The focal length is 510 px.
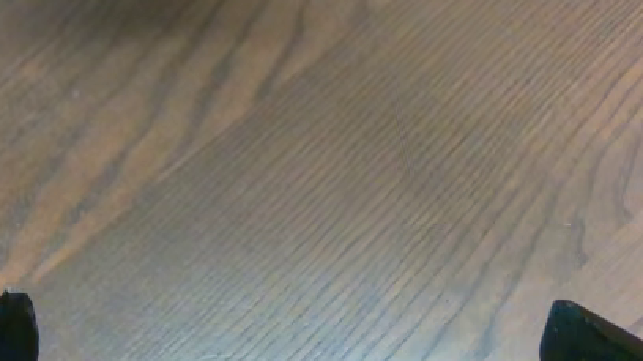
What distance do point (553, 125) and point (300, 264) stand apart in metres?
0.160

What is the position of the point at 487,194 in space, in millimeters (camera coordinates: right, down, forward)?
(89, 7, 282)

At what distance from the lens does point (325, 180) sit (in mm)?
268

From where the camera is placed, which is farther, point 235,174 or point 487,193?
point 487,193

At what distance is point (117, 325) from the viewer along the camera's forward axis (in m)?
0.249

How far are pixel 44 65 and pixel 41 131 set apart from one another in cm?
3.4

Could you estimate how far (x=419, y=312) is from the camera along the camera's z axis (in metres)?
0.274

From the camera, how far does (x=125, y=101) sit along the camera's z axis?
0.252m

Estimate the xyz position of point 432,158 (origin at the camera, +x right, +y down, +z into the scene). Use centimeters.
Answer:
(5.9, -1.2, 27.8)

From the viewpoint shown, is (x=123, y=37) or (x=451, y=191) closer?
(x=123, y=37)

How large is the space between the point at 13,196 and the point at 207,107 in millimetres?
104

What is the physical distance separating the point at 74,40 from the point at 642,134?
314mm

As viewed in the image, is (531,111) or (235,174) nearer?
(235,174)

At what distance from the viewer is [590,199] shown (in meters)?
0.293

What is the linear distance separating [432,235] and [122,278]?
160 mm

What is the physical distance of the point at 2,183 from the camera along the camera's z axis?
0.241m

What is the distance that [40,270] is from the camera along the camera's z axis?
0.798ft

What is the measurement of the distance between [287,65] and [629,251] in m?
0.215

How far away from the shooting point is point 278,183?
264mm

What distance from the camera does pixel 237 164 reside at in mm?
260

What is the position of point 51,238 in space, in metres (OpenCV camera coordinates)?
(-0.133, 0.029, 0.244)
